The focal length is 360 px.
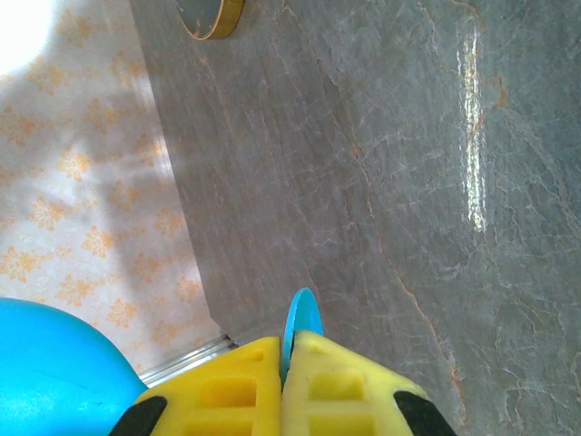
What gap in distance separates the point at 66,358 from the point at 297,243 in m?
0.257

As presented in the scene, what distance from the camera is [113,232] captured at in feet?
2.131

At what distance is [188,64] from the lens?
46.5cm

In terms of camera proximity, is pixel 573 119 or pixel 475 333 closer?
pixel 573 119

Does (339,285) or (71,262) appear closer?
(339,285)

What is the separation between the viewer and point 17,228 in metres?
0.576

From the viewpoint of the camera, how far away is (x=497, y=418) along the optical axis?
209 millimetres

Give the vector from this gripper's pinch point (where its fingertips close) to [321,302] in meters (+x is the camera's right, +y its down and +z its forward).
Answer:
(0.033, 0.046, 0.252)

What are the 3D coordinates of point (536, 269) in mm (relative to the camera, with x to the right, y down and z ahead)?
(118, 24, 167)

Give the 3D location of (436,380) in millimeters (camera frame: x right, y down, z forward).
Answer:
(103, 111, 243)

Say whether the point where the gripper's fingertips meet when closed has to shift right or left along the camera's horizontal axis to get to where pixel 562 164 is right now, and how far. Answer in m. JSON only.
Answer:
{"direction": "right", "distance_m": 0.113}

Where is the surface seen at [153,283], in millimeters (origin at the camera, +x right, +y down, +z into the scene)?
(-259, 127, 696)

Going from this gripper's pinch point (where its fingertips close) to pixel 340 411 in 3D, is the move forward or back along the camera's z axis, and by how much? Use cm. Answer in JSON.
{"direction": "back", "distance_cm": 3.5}

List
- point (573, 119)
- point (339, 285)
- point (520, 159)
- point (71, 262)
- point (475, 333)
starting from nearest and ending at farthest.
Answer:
point (573, 119) < point (520, 159) < point (475, 333) < point (339, 285) < point (71, 262)

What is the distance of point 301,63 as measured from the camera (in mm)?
270

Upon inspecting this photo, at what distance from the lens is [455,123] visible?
0.593 feet

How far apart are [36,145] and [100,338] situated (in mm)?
590

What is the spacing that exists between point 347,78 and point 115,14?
0.571 meters

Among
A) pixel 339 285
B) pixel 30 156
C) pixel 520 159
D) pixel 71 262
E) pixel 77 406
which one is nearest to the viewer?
pixel 77 406

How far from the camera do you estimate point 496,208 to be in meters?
0.175

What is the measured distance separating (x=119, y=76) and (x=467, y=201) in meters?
0.636

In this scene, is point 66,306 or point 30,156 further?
point 66,306

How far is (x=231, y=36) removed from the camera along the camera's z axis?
34.8 centimetres

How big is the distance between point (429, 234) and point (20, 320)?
0.202m

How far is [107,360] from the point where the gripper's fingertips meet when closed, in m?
0.065

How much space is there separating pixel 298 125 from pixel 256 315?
0.311m

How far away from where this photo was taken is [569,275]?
0.156 meters
